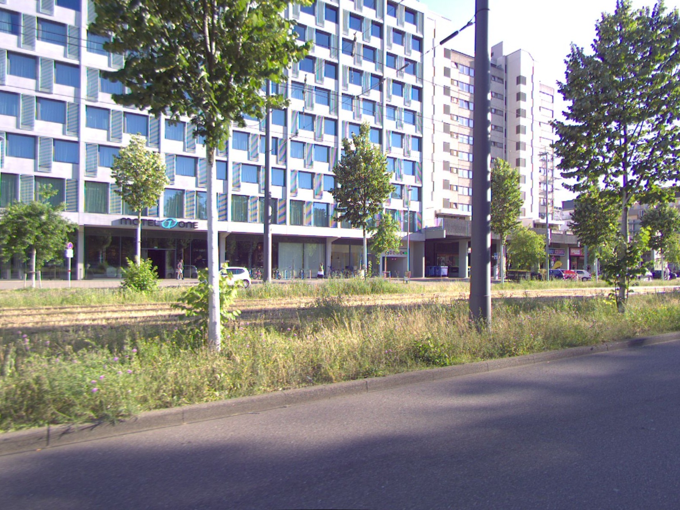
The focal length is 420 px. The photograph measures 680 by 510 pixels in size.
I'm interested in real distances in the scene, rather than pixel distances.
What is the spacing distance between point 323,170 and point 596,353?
37492 millimetres

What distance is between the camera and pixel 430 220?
58592 millimetres

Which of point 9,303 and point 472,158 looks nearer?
point 472,158

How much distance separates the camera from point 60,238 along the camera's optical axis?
2513 centimetres

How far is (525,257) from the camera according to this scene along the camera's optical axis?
5024 cm

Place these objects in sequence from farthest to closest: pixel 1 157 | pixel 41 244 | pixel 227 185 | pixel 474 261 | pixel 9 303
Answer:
pixel 227 185 > pixel 1 157 > pixel 41 244 > pixel 9 303 > pixel 474 261

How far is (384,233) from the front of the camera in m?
37.5

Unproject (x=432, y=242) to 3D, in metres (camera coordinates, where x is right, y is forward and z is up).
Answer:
(12.82, 58.42, 1.70)

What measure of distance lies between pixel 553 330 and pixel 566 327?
31 cm

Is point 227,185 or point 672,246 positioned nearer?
point 227,185

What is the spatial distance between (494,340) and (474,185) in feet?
9.23

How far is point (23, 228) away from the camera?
23841 millimetres

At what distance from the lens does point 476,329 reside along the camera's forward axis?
7.61 metres

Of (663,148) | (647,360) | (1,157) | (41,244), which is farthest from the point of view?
(1,157)

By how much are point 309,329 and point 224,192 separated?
32080 millimetres

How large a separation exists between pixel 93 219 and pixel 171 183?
647 cm

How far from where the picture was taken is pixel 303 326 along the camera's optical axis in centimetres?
726

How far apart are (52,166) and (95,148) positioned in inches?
127

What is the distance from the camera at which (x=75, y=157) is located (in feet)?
104

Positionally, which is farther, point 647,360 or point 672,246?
point 672,246

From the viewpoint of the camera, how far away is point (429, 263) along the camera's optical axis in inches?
2074

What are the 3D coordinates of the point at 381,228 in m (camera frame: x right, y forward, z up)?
(3.74, 37.63, 2.24)

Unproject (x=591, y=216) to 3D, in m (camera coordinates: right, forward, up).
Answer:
(17.68, 30.02, 2.59)
